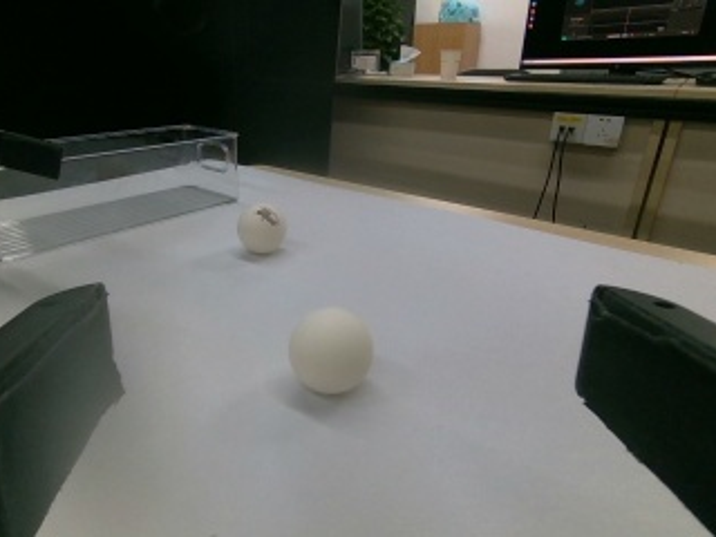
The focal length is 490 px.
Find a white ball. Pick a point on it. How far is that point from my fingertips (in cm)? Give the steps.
Where the fingertips would meet: pixel (337, 296), depth: about 11.2 cm
White ball: pixel (330, 341), depth: about 21.3 cm
Ahead = object depth - fingertip depth = 21.3 - 11.2 = 10.1 cm
Right of the fingertips: about 0.5 cm
Down from the fingertips: about 2.5 cm
Total distance = sqrt(ahead^2 + right^2 + down^2) = sqrt(10.1^2 + 0.5^2 + 2.5^2) = 10.4 cm
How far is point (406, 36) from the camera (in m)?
2.254
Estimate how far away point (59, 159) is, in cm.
32.3
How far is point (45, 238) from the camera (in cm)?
39.3
